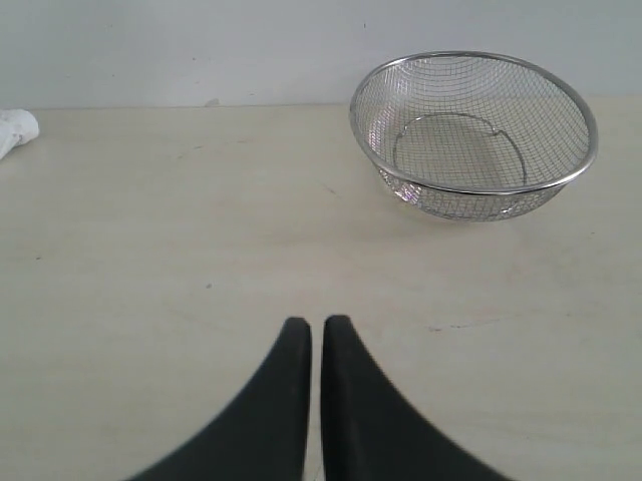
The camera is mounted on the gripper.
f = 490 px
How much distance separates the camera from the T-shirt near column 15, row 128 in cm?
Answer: 59.7 cm, roughly.
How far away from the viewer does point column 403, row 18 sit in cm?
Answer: It's about 59.3 cm away.
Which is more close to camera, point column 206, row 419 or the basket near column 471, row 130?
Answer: Should be point column 206, row 419.
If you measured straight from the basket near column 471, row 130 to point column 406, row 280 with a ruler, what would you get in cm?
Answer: 26.0 cm or so.
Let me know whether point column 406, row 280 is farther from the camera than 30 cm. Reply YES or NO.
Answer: YES
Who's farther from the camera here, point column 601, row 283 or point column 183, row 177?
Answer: Point column 183, row 177, by depth.
